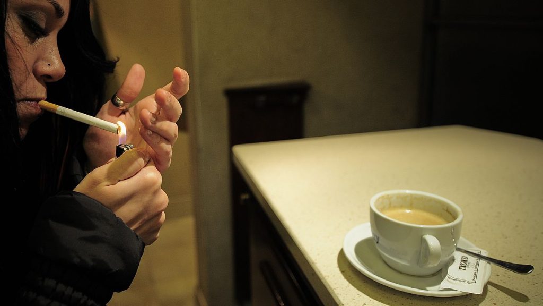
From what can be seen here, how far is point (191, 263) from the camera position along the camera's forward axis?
209cm

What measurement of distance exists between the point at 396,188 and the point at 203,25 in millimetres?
964

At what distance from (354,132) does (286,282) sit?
1262 millimetres

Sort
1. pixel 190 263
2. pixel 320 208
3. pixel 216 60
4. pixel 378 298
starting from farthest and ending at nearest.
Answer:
pixel 190 263 → pixel 216 60 → pixel 320 208 → pixel 378 298

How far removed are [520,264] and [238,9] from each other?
1277 mm

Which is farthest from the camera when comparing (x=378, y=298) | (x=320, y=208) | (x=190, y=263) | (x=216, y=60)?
(x=190, y=263)

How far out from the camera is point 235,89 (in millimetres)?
1662

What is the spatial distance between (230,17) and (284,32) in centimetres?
22

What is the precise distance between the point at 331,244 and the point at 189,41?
1.11 metres

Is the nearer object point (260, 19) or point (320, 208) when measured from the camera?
point (320, 208)

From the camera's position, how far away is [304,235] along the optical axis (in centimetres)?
71

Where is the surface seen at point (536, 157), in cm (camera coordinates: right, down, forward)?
(63, 1, 106)

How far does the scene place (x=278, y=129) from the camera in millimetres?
1818

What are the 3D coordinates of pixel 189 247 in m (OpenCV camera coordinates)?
(-0.40, 0.46, 2.16)

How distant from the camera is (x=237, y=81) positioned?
1679 millimetres

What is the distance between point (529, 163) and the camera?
3.35 feet

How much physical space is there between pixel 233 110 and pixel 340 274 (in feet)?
3.83

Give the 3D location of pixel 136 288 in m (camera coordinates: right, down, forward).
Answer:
(-0.55, 0.55, 1.81)

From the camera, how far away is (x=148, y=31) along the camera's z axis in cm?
71

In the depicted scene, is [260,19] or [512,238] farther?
[260,19]

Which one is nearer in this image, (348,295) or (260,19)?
(348,295)

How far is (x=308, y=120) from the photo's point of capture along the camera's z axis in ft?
6.10

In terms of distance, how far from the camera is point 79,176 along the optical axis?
2.62 ft
